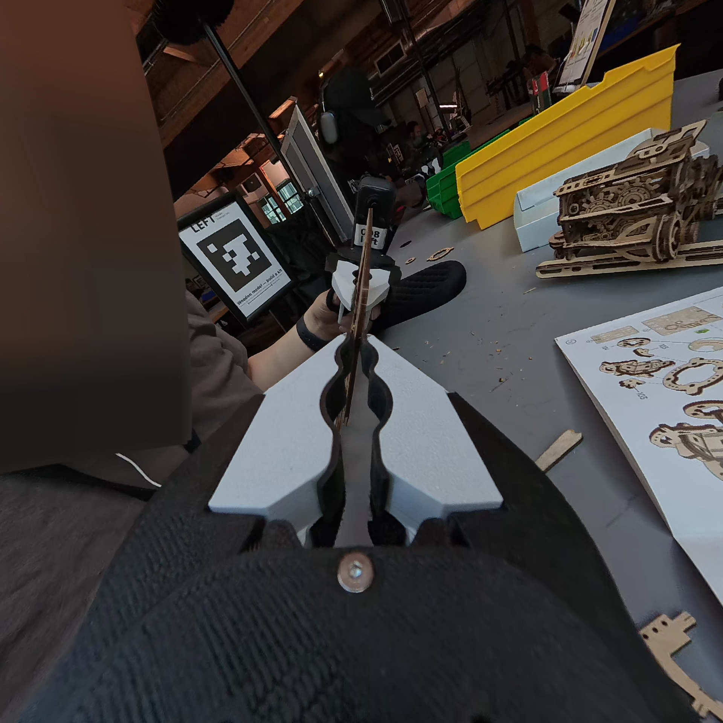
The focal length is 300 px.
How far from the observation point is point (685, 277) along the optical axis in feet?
0.73

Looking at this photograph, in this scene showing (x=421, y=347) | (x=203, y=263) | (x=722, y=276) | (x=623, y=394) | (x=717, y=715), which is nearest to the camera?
(x=717, y=715)

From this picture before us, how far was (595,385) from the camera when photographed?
0.581ft

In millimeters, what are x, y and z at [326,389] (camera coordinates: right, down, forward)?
(-11, 9, 97)

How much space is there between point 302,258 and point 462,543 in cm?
150.7

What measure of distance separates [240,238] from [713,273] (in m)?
0.93

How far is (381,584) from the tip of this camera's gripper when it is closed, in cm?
11.5

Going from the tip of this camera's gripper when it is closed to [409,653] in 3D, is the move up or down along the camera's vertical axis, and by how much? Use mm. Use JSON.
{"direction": "down", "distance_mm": 53}

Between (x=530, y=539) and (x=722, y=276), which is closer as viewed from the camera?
(x=530, y=539)

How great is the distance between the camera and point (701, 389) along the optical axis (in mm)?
144

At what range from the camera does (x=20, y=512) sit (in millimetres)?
190

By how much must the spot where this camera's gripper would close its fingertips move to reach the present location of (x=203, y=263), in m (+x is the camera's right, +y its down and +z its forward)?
(-0.415, -0.245, 0.645)

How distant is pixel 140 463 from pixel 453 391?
0.27 m

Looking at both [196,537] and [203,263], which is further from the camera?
[203,263]

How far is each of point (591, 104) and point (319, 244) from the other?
1279 mm

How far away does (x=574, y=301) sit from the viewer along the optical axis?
268 mm

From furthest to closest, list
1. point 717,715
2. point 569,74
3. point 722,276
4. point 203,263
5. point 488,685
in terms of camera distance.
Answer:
point 569,74
point 203,263
point 722,276
point 717,715
point 488,685

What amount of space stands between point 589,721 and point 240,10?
6.04 meters

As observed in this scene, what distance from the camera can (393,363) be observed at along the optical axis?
11.0 centimetres

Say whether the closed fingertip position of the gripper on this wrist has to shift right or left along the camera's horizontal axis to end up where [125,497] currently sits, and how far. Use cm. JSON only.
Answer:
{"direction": "left", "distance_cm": 18.1}

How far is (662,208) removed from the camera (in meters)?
0.22

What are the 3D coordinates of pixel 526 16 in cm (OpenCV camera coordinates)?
(246.7, -516.1, 453.1)

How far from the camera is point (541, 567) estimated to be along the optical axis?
0.05 m

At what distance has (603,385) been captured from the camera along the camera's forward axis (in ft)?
0.57

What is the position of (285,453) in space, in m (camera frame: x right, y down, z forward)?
(-0.019, 0.023, 0.076)

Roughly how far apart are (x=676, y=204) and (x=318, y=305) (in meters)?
0.34

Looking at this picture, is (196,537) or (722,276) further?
(722,276)
